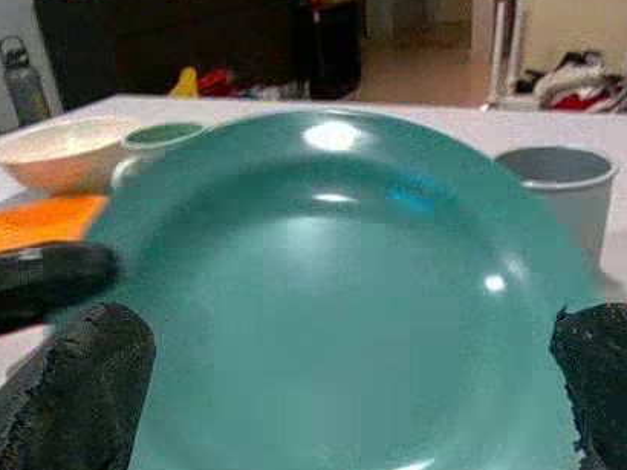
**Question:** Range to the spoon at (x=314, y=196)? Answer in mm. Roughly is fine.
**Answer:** not found

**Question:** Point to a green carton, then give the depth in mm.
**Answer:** green carton not visible

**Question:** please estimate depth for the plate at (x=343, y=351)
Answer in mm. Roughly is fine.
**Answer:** roughly 257 mm

